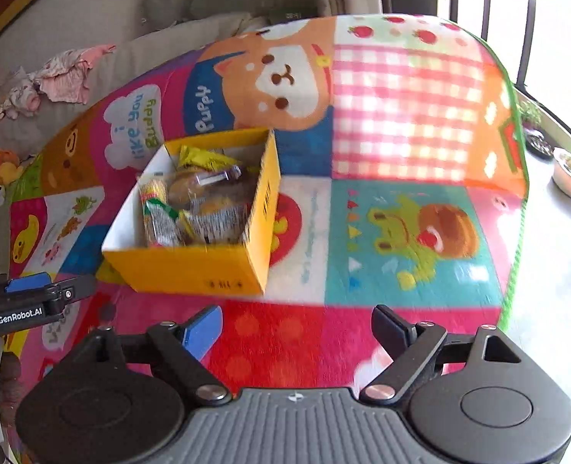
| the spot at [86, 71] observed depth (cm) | 76.0 |
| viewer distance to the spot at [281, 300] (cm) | 27.0 |
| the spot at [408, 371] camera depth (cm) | 6.2 |
